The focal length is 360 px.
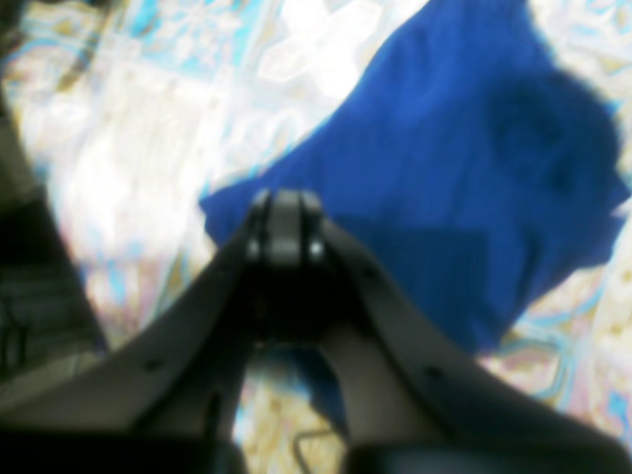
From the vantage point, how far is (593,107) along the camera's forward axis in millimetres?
240

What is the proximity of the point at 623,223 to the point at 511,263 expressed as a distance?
0.073m

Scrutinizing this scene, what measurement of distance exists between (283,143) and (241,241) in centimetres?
16.5

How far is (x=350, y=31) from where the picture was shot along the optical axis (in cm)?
24.6

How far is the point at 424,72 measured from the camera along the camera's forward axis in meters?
0.245

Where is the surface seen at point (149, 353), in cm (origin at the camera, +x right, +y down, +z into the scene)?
(-2.8, 1.9, 5.8)

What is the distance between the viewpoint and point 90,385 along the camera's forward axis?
5.1cm

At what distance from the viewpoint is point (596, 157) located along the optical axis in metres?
0.240

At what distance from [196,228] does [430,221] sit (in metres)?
0.158

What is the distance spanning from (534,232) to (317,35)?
0.193m

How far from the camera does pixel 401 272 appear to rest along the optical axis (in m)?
0.229

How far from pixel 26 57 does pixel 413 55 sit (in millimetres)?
282

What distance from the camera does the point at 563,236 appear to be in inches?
9.36

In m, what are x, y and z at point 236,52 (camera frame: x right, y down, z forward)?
(-0.056, -0.129, 0.249)

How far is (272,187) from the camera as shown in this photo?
0.808ft

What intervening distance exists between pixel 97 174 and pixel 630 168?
356 millimetres

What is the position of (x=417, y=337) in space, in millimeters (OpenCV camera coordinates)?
(18, 18, 65)

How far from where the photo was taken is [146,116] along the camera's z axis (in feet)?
0.824
